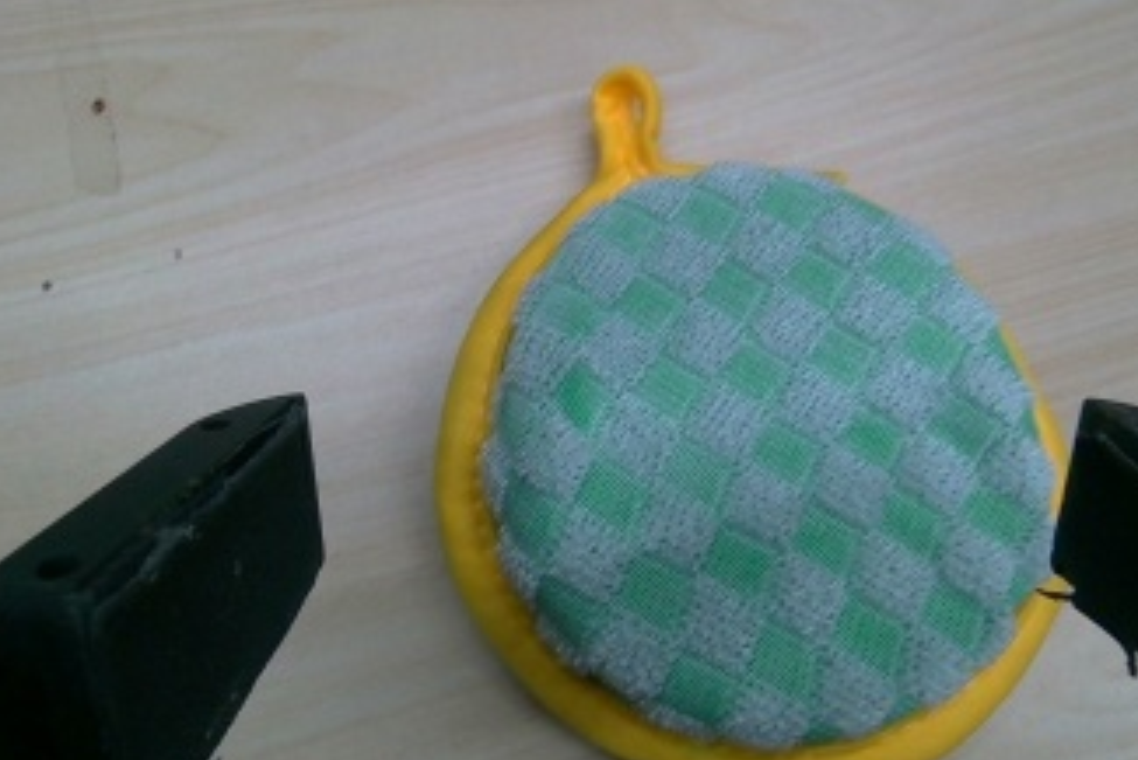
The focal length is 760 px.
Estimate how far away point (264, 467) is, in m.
0.078
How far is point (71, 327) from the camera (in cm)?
15.8
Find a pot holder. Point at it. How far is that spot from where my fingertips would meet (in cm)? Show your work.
Where the fingertips would meet: pixel (681, 432), depth: about 11.4 cm
Pot holder: pixel (758, 488), depth: about 13.2 cm
Ahead = object depth - fingertip depth = 13.2 - 11.4 = 1.8 cm
Right of the fingertips: about 1.5 cm
Down from the fingertips: about 1.1 cm
Total distance = sqrt(ahead^2 + right^2 + down^2) = sqrt(1.8^2 + 1.5^2 + 1.1^2) = 2.6 cm
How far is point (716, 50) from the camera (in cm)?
19.3
